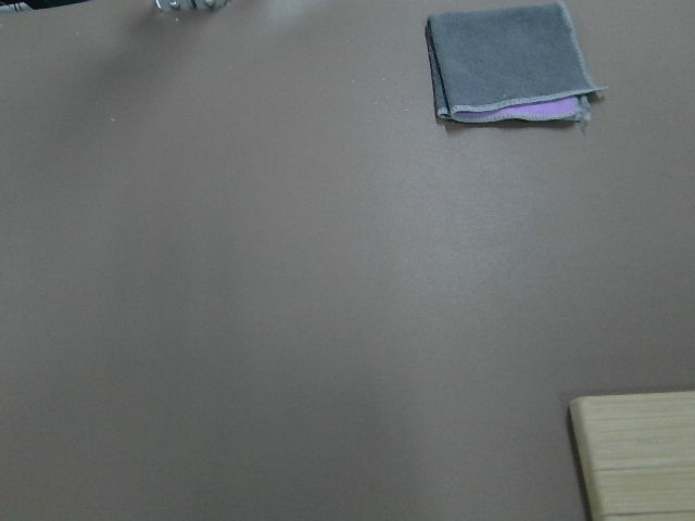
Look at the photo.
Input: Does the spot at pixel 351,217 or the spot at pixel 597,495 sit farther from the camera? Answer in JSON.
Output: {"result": "spot at pixel 351,217"}
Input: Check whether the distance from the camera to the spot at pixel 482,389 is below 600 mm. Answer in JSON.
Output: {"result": true}
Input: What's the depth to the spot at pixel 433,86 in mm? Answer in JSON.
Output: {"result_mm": 429}
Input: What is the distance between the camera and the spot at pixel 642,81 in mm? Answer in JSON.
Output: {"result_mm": 426}
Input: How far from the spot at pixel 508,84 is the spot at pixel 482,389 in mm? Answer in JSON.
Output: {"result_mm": 253}
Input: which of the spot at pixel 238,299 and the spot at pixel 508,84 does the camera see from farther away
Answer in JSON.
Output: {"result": "spot at pixel 508,84"}
